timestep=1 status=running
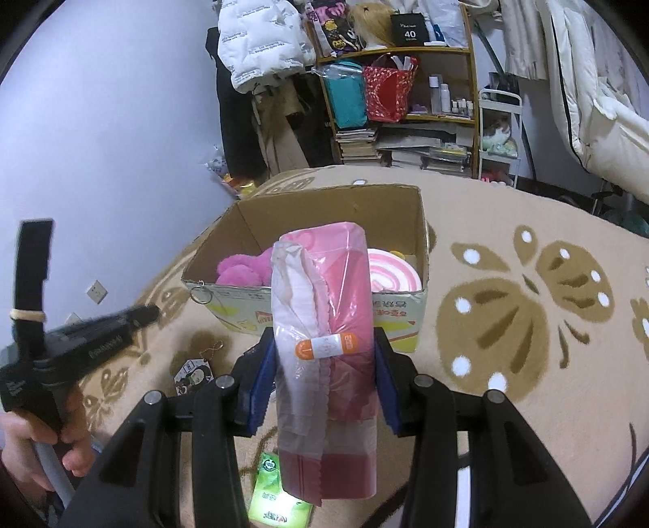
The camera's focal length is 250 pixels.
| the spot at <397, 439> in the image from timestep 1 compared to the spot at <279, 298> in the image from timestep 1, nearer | the spot at <279, 298> in the image from timestep 1 |
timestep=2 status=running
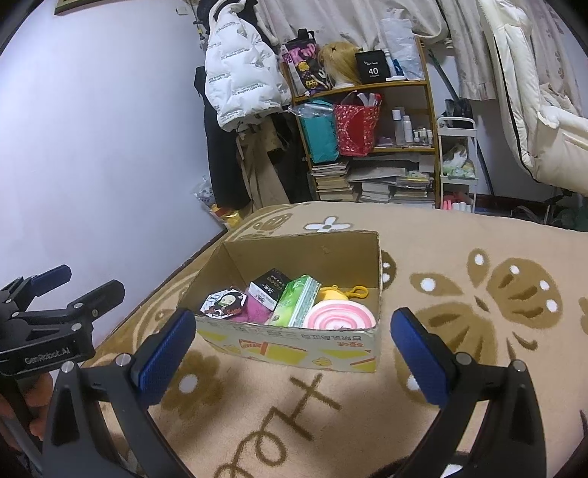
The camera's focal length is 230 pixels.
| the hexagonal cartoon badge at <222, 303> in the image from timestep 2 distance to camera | 0.307 m |
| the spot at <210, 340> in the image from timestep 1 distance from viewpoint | 0.313 m |
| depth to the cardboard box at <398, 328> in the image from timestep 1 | 0.208 m |
